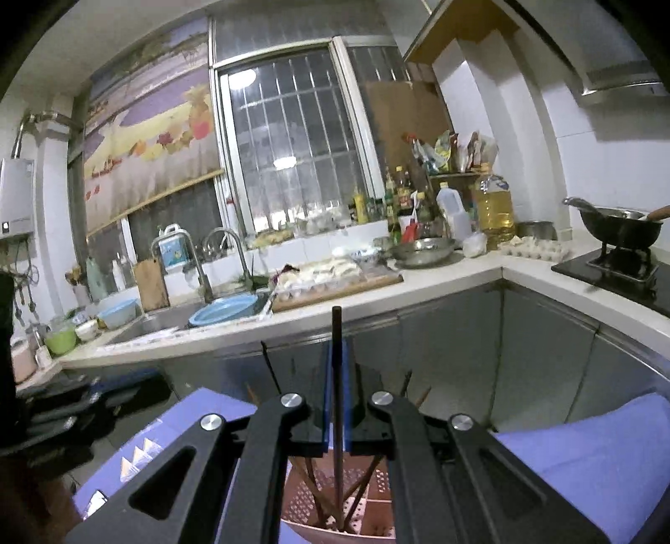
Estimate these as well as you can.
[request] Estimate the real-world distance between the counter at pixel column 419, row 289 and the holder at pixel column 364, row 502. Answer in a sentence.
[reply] That's roughly 56.4 cm.
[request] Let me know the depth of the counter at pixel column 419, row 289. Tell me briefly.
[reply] 67.9 cm.
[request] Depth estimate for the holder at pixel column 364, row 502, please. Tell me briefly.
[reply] Roughly 19.4 cm from the viewpoint.
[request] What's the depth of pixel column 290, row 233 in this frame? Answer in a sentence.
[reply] I'd say 119.8 cm.
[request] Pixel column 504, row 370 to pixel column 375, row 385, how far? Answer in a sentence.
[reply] That's roughly 92.9 cm.
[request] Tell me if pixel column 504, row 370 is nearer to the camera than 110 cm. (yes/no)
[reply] yes
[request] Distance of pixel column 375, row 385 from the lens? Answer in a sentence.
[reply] Pixel column 375, row 385 sits about 9.3 cm away.
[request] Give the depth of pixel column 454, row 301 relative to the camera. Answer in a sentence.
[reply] The depth is 70.7 cm.
